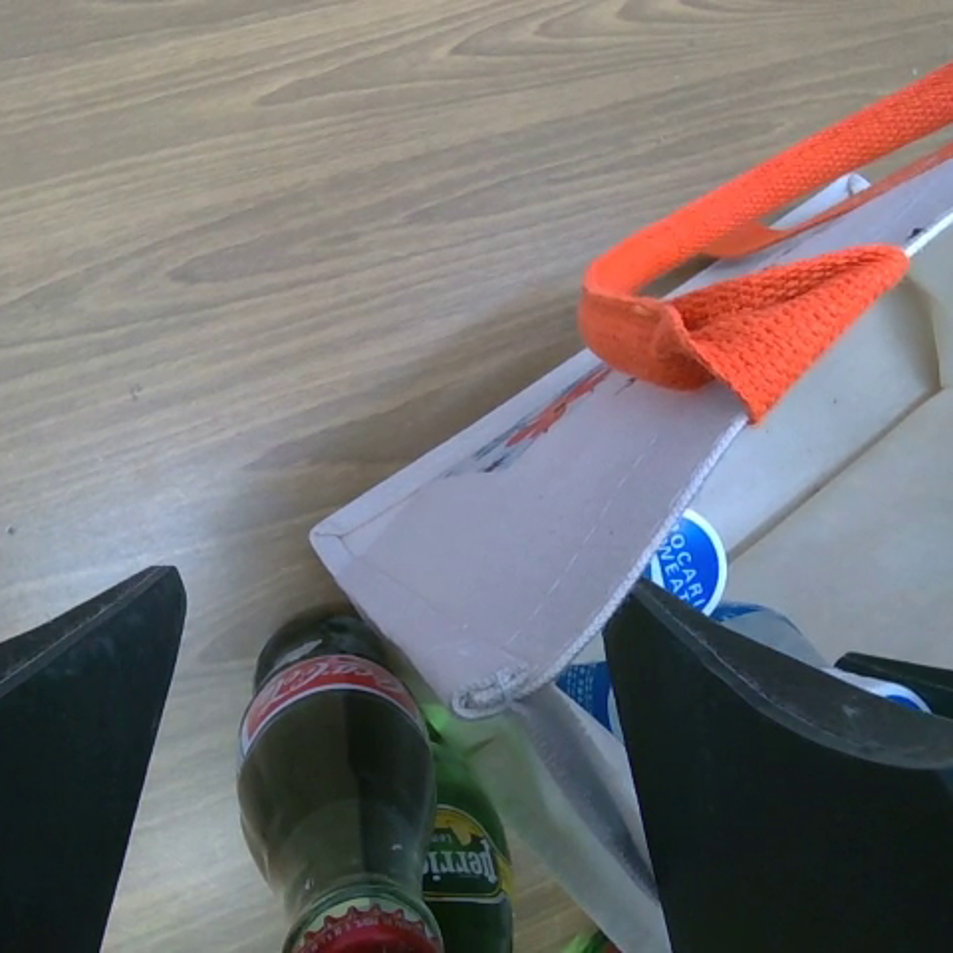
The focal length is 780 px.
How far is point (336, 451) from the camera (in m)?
0.365
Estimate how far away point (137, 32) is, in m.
0.354
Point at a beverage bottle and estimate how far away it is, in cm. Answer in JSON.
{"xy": [334, 783], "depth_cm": 18.2}
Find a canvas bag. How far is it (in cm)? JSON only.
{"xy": [890, 485], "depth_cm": 38.3}
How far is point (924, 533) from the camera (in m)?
0.385
